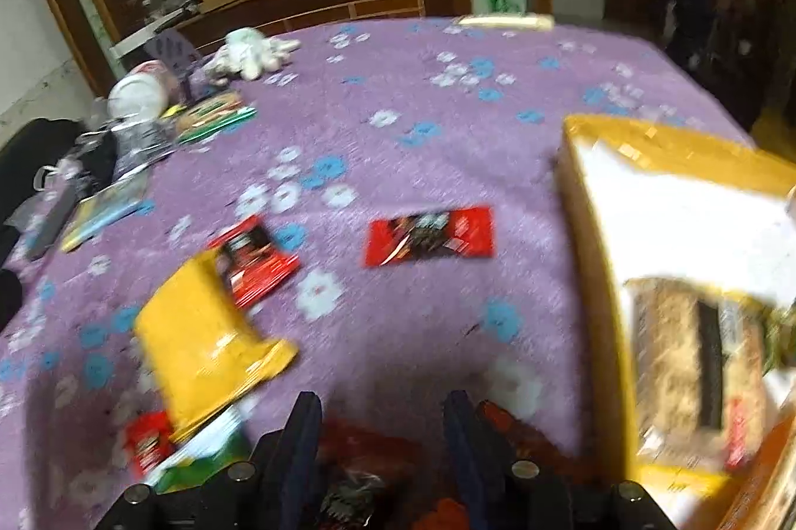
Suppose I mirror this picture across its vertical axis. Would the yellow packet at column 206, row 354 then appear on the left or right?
right
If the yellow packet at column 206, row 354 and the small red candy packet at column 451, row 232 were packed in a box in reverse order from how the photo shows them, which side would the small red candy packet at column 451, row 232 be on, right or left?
left
